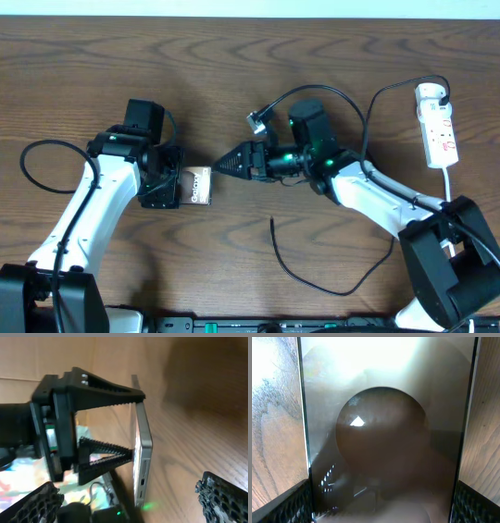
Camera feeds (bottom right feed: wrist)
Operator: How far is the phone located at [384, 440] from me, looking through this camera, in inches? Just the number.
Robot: 3.5
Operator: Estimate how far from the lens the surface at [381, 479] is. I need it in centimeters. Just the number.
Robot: 9.5
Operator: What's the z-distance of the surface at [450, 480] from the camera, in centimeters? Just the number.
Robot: 8.9
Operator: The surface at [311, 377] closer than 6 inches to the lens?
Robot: Yes.
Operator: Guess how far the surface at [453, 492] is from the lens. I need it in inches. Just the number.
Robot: 3.5
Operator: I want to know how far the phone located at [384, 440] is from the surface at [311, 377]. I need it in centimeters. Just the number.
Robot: 4.9
